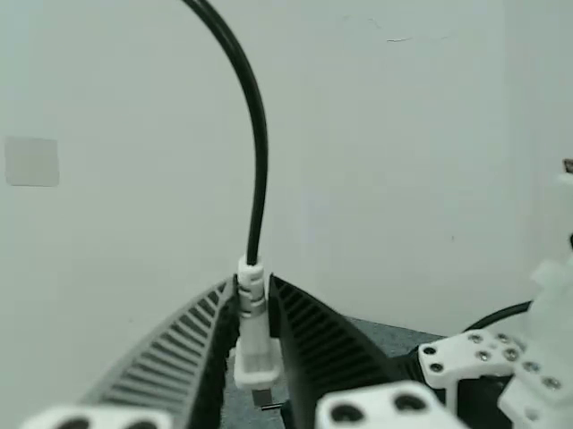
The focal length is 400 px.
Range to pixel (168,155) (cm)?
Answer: 63.3
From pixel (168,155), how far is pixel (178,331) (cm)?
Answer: 57.1
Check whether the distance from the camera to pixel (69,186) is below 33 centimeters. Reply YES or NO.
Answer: NO
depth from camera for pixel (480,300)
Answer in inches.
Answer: 26.9
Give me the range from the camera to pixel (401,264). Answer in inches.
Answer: 29.9
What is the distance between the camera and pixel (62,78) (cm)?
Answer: 51.0
